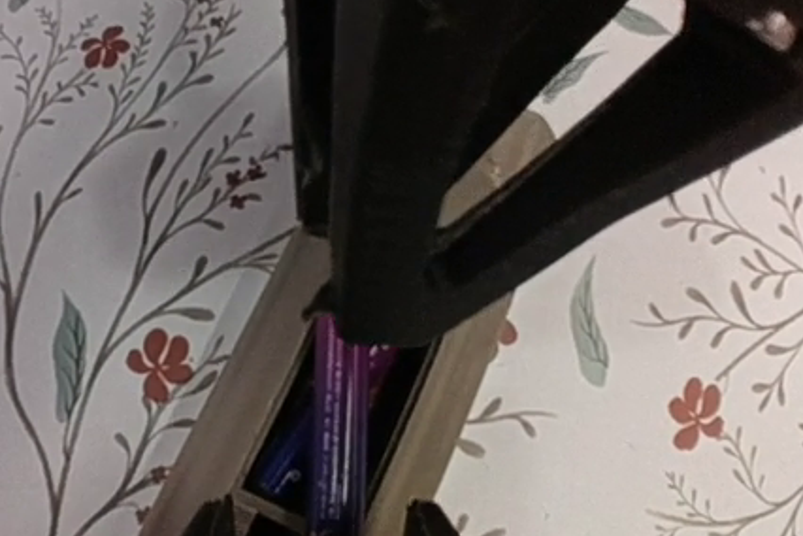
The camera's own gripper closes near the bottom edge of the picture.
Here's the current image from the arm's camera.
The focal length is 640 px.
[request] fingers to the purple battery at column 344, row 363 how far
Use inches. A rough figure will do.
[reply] 1
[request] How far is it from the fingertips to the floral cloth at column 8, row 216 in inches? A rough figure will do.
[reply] 4
